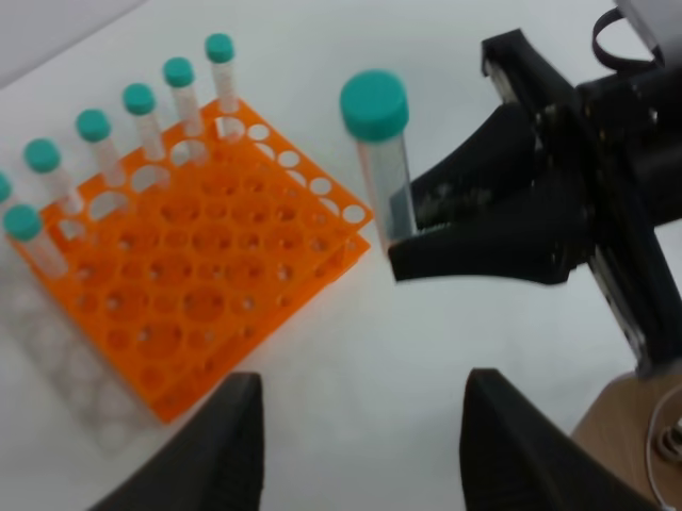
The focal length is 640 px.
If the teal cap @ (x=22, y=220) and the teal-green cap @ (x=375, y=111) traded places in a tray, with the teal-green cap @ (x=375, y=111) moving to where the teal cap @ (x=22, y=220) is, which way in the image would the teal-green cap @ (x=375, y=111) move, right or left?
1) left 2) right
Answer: 1) left
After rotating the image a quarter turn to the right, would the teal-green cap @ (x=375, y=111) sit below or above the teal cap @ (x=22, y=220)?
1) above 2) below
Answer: 2) below
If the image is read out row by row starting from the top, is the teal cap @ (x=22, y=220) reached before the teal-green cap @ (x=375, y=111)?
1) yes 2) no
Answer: 2) no
